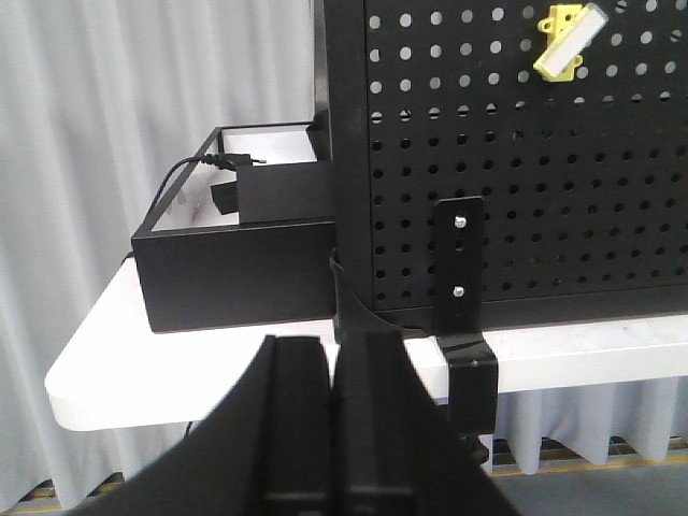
### depth from camera for the white table @ (118,360)
345 mm

### How far does the yellow switch @ (564,40) lie from the point of view of this shot?
267 mm

### depth of the black box @ (238,252)
350 mm

### what depth is the point at (233,344) at
355 mm

### What distance separates the point at (501,315) from the camera?
344 mm

### How far is the point at (68,110) from where the picture was taken?
989 mm

